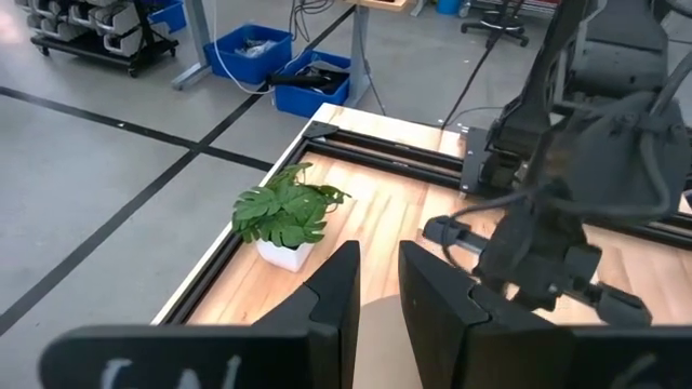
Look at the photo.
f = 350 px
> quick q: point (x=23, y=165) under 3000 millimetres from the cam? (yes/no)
Yes
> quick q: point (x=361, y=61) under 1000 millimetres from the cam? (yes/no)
No
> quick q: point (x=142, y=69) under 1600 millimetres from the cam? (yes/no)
No
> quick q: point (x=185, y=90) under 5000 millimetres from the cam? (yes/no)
Yes
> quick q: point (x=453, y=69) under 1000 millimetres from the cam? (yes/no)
No
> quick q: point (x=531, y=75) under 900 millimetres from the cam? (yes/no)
Yes
